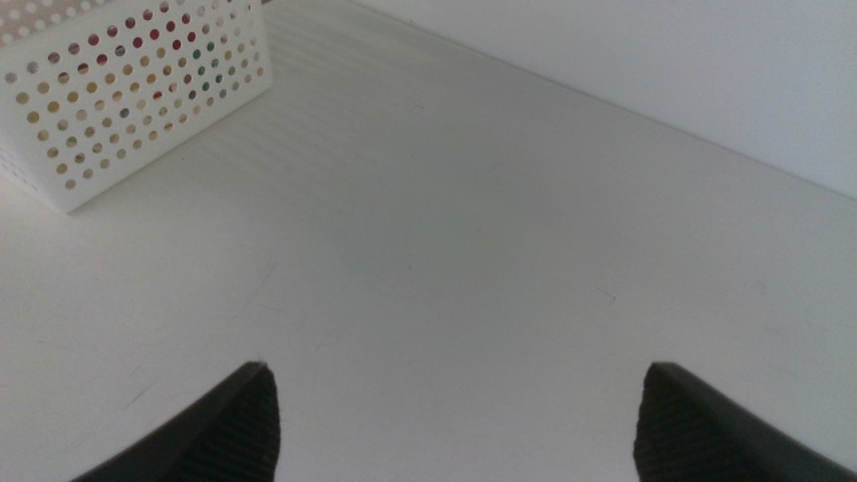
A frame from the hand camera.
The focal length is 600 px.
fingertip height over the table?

I'd estimate 225 millimeters.

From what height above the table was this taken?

The camera is at 333 millimeters.

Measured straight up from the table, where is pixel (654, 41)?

It's 69 millimeters up.

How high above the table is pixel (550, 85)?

Its height is 0 millimeters.

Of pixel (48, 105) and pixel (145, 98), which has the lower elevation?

Pixel (145, 98) is lower.

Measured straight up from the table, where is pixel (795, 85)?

Its height is 72 millimeters.

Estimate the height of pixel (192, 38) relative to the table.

It's 90 millimeters up.

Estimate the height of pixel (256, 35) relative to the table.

It's 63 millimeters up.

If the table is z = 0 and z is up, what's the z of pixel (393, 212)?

Its height is 0 millimeters.

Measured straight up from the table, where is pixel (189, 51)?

It's 81 millimeters up.

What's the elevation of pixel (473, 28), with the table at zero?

Its height is 18 millimeters.

